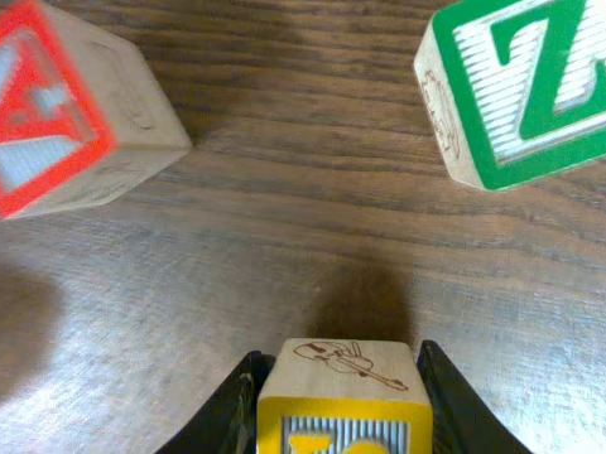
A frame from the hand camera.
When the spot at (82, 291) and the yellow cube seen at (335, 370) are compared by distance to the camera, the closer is the yellow cube seen at (335, 370).
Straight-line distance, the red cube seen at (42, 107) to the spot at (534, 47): 8.7 centimeters.
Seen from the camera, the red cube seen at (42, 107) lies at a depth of 7.9 centimeters.
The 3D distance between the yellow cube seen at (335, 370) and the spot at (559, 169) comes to 5.5 centimeters.
